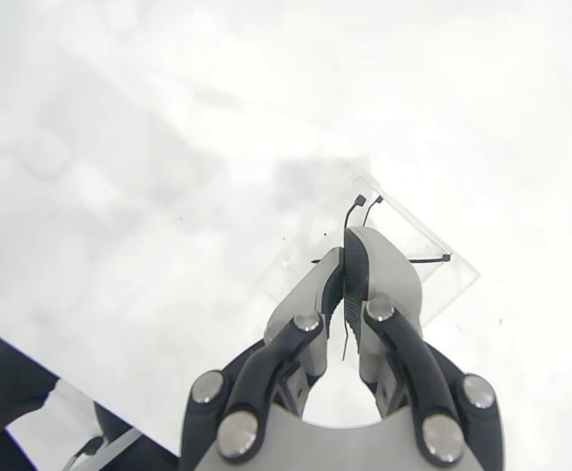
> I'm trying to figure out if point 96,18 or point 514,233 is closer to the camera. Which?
Point 514,233.
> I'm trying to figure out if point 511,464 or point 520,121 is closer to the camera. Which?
Point 520,121.
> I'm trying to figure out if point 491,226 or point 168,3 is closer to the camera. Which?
Point 491,226.
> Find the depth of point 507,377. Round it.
Approx. 17 centimeters.
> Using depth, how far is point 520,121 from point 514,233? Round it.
Approx. 7 centimeters.
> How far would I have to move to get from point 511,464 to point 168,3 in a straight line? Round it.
Approx. 41 centimeters.
